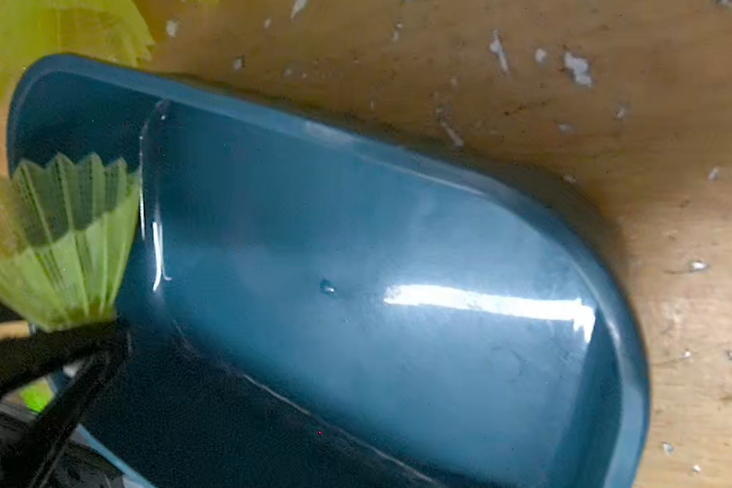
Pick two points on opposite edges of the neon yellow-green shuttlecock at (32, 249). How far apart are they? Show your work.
Real span: about 5.3 cm
Edges: (19, 313), (50, 163)
Span in the image = sqrt((50 - 19)^2 + (313 - 163)^2) = 153 px
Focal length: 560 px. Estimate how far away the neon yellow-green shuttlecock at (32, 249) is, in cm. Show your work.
Depth = focal length * real span / span in the image = 560 * 5.3 / 153 = 19.4 cm
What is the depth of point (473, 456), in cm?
21.7
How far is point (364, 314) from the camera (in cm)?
22.9
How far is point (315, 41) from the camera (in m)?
0.212
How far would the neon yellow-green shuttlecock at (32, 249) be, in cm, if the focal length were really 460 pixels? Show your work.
Depth = focal length * real span / span in the image = 460 * 5.3 / 153 = 15.9 cm
